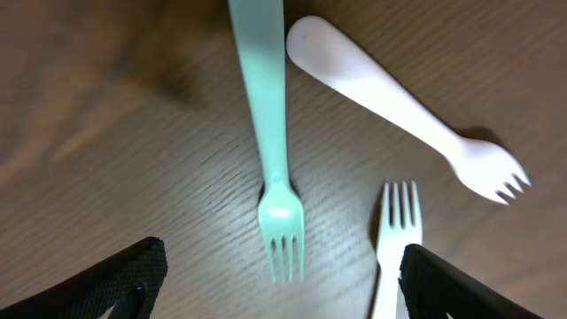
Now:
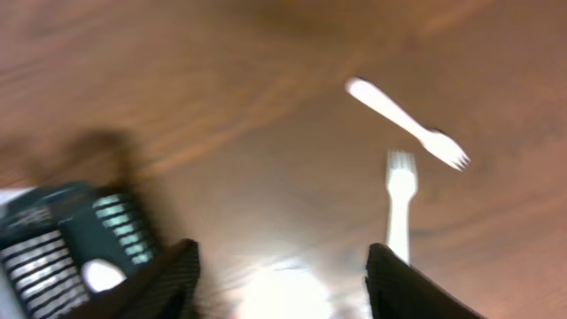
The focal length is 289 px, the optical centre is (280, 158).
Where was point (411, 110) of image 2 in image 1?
[432, 89]
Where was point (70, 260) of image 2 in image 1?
out of view
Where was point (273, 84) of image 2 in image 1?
[68, 40]
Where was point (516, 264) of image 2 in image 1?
out of view
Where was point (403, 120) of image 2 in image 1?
[411, 115]
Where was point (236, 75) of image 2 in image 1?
out of view
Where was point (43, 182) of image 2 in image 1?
out of view
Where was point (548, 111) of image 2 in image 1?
out of view
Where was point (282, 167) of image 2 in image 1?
[147, 233]
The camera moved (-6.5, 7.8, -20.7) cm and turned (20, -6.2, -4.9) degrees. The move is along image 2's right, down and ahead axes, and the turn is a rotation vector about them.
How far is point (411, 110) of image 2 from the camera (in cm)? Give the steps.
Match in image 1: (432, 89)
Lens distortion: small
With the camera's turn undone = (432, 89) rotated by (-20, 6.2, 4.9) degrees = (473, 205)
Shift in y = 205 - 110 = 95 px
Pixels from centre = 205 - 158 = 47 px
Depth = (focal length × move down - pixels from centre × move ahead) / shift = (289 × 7.8 - 47 × (-20.7)) / 95 = (2254.2 - (-972.9)) / 95 = 3227.1 / 95 = 34.0 cm
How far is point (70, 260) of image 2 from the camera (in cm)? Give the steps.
Match in image 1: out of view, so can't triangulate
Estimated depth ≈ 35.7 cm
